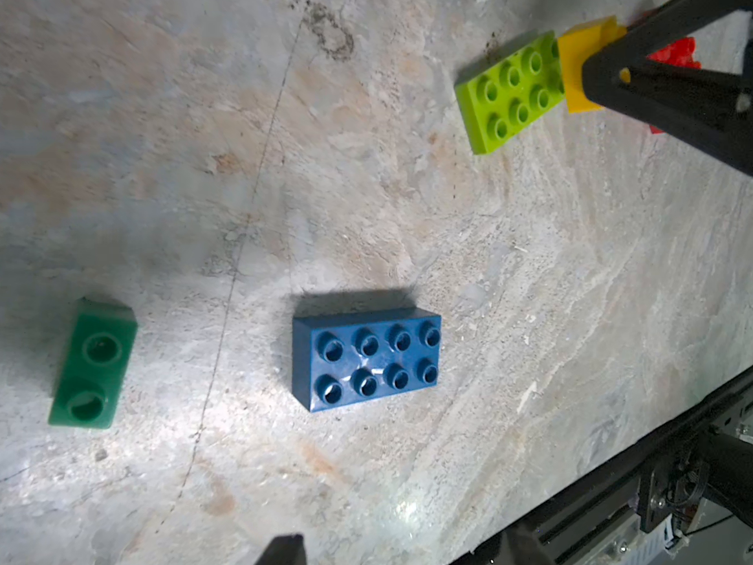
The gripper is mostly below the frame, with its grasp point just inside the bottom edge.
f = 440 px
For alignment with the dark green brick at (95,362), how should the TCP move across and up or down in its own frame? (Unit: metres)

Move 0.08 metres to the left and 0.02 metres up.

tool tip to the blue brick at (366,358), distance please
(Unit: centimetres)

The blue brick at (366,358) is 9 centimetres away.

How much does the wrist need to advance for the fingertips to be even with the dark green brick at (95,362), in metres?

Still 0.04 metres.

